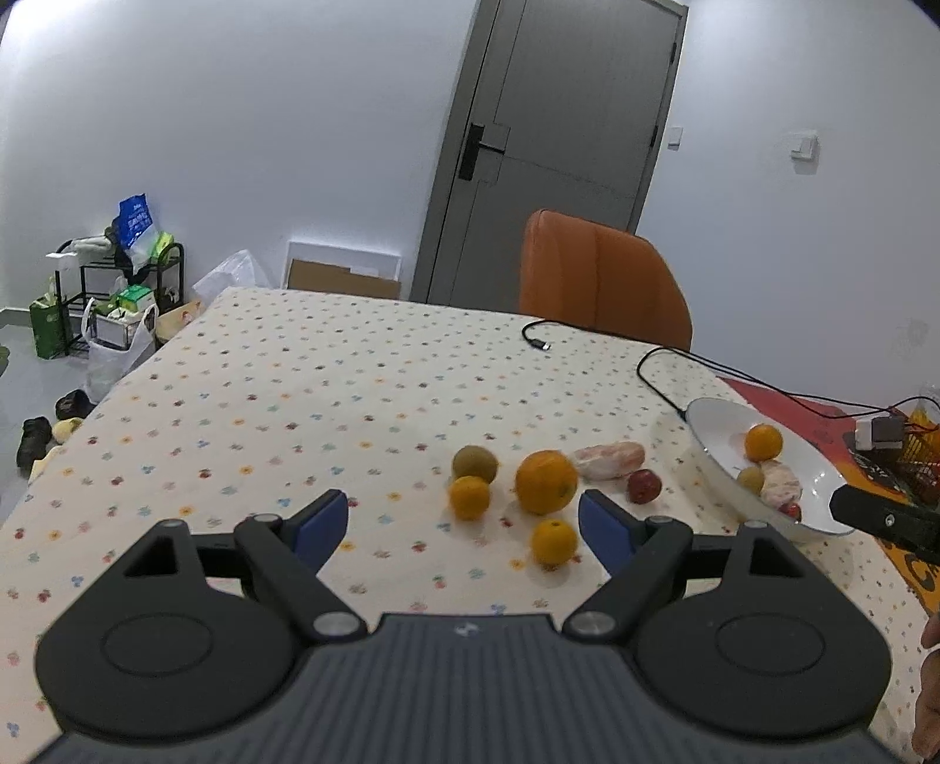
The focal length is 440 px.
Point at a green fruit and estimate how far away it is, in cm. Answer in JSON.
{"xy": [471, 460], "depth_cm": 26.5}
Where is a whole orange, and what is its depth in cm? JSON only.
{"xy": [546, 478], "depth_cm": 24.7}
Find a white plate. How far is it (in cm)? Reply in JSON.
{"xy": [719, 422], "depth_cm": 39.8}
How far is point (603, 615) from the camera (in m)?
0.06
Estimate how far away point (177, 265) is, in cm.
148.4
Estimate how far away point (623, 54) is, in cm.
135.3
